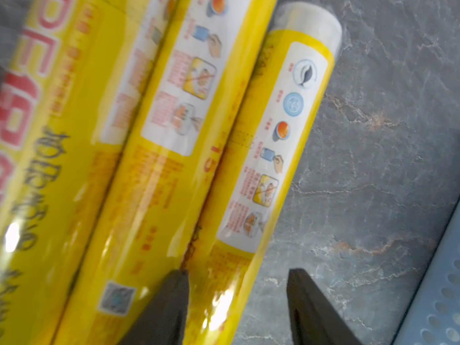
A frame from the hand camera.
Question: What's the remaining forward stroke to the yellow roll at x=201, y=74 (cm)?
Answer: Roughly 2.4 centimetres

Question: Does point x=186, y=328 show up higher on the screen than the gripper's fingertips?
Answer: No

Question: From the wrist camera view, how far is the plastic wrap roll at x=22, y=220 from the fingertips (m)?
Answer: Roughly 0.077 metres

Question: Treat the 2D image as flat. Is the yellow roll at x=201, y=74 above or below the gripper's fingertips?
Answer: Above

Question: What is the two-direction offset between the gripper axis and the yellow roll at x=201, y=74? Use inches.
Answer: 0.5 inches left; 3.0 inches up

